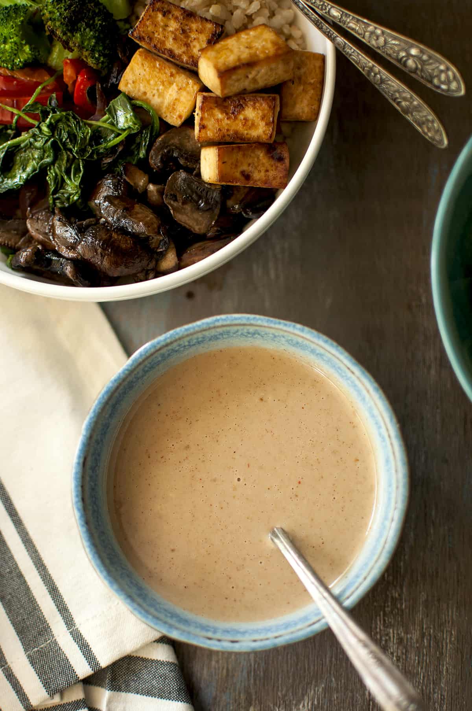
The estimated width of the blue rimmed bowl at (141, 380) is 0.12 m.
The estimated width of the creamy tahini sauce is 0.10 m.
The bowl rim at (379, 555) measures 0.12 m across.
